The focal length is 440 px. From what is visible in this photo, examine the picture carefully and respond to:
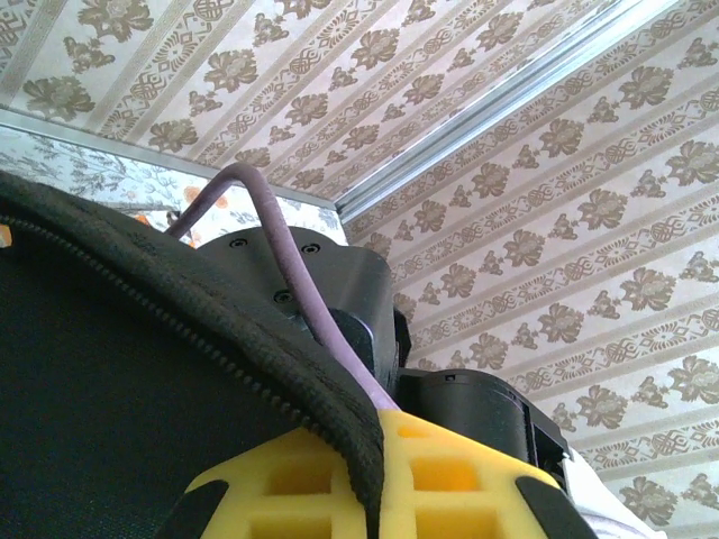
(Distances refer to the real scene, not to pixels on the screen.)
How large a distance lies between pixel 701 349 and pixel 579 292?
17.7 cm

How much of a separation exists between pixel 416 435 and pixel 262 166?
2.385ft

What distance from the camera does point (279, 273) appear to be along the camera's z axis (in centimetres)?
13.4

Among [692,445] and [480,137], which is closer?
[692,445]

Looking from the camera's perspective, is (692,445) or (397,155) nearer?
(692,445)

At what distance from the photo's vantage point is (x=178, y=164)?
63.5cm

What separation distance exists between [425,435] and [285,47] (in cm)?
56.5

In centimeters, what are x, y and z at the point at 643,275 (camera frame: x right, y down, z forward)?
(42.4, 0.8, 65.8)

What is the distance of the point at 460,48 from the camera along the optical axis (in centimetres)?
64.6

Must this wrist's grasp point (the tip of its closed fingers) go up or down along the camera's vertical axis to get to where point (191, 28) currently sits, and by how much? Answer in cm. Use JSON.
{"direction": "up", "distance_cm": 29.8}

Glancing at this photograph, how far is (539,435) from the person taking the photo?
0.618 feet

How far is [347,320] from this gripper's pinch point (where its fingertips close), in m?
0.036

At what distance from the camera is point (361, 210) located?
96.0cm

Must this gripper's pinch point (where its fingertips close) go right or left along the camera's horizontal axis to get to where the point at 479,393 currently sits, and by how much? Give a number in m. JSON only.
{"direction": "right", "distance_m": 0.046}

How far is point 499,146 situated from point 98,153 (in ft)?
2.077

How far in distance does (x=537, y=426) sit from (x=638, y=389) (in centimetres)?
58.4

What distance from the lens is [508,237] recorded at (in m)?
0.776

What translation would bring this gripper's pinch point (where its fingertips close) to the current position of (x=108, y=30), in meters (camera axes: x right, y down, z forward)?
(-0.263, -0.280, 0.350)

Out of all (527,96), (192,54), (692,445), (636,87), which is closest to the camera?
(192,54)

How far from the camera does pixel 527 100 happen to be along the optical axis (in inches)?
30.15

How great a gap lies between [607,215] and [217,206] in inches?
23.78

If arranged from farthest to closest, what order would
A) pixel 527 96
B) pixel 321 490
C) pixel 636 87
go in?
1. pixel 527 96
2. pixel 636 87
3. pixel 321 490

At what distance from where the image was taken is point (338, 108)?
682 millimetres

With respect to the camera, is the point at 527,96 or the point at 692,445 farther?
the point at 527,96

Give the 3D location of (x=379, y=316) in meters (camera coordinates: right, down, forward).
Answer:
(0.005, 0.014, 0.134)

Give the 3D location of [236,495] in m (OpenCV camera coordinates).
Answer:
(-0.018, 0.031, 0.061)

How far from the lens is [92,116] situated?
0.532 metres
